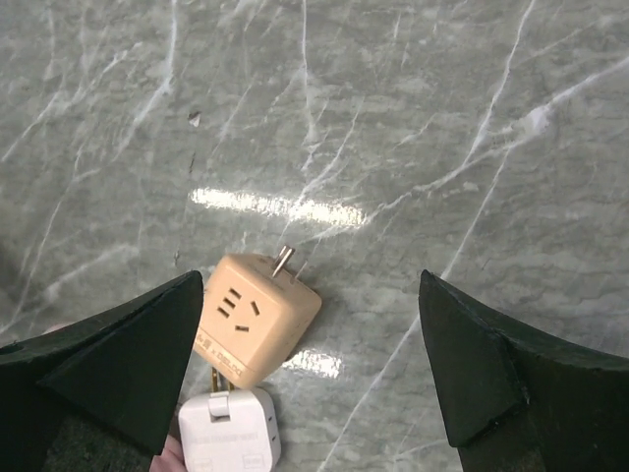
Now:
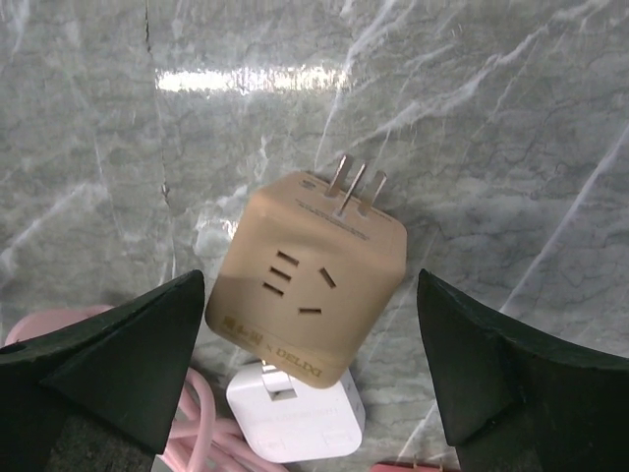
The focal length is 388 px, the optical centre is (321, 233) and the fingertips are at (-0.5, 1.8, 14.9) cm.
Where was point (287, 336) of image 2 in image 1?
[226, 344]
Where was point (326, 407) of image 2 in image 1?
[250, 432]
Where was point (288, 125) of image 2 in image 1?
[261, 226]
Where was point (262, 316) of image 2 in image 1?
[214, 329]
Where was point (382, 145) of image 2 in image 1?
[315, 246]
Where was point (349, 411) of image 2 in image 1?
[266, 438]
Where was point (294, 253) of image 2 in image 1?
[239, 290]
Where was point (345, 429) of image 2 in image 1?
[261, 454]
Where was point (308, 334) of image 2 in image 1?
[238, 345]
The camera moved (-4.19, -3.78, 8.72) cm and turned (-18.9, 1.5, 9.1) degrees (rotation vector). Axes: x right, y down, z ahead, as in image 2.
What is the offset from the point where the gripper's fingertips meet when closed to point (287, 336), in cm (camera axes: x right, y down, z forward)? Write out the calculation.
Match in image 1: (226, 344)
Lens distortion: small
With the camera's turn undone = (226, 344) rotated by (18.9, -1.5, -9.1) degrees = (228, 228)
Parallax in y = 228 - 336 = -108 px
Pixels from centre = 228 - 233 = -5 px
Depth = (focal length * move down - pixels from centre * move ahead) / parallax = (388 * (-3.78) - (-5) * 8.72) / (-108) = (-1466.64 - (-43.6)) / (-108) = -1423.04 / (-108) = 13.2 cm
Right of the camera = (x - centre x) * depth / focal length = (287 - 321) * 13.2 / 388 = -1.2 cm
Down from the camera = (y - centre y) * depth / focal length = (336 - 233) * 13.2 / 388 = 3.5 cm
Offset = (right, down, depth) - fingertips = (-1.2, 3.5, 13.2) - (-0.5, 1.8, 14.9) = (-0.7, 1.7, -1.7) cm
Between the fingers? yes
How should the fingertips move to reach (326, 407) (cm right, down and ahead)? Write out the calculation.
Match in image 1: (250, 432)
Lens distortion: small
With the camera's turn undone = (250, 432) rotated by (18.9, -1.5, -9.1) degrees = (267, 298)
Parallax in y = 298 - 407 = -109 px
Pixels from centre = 298 - 233 = 65 px
Depth = (focal length * move down - pixels from centre * move ahead) / parallax = (388 * (-3.78) - 65 * 8.72) / (-109) = (-1466.64 - 566.8) / (-109) = -2033.44 / (-109) = 18.7 cm
Right of the camera = (x - centre x) * depth / focal length = (326 - 321) * 18.7 / 388 = 0.2 cm
Down from the camera = (y - centre y) * depth / focal length = (407 - 233) * 18.7 / 388 = 8.4 cm
Offset = (right, down, depth) - fingertips = (0.2, 8.4, 18.7) - (-0.5, 1.8, 14.9) = (0.7, 6.6, 3.8) cm
Between the fingers? no
